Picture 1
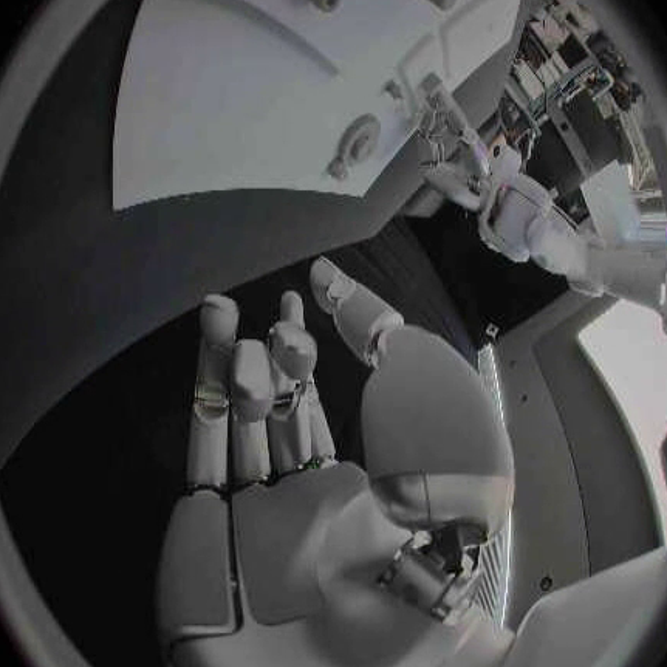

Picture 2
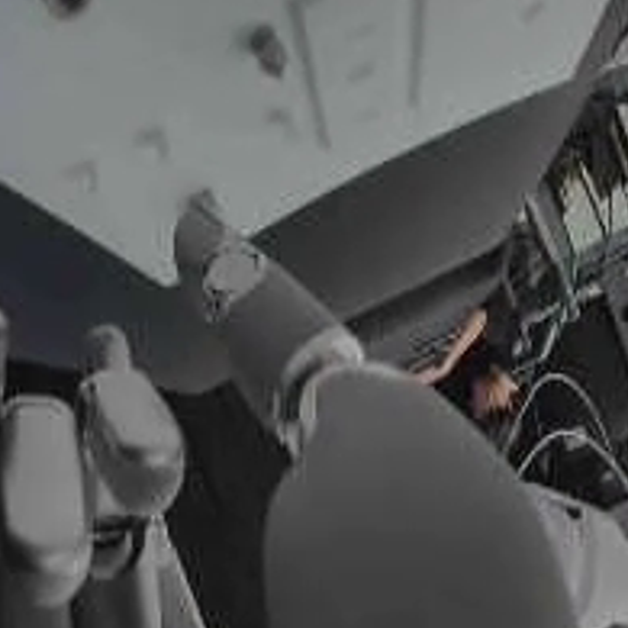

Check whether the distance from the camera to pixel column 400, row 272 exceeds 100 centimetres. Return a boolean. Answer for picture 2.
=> False
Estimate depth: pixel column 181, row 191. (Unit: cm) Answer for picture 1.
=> 12 centimetres.
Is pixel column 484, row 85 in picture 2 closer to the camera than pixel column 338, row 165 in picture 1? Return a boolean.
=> False
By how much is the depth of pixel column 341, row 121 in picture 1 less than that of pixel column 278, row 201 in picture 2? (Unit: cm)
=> 17 centimetres.
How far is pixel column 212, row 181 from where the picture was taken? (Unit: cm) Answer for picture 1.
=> 13 centimetres.
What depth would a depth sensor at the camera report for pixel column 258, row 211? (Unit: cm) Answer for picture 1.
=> 22 centimetres.
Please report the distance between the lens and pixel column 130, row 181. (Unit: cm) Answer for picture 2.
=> 24 centimetres.
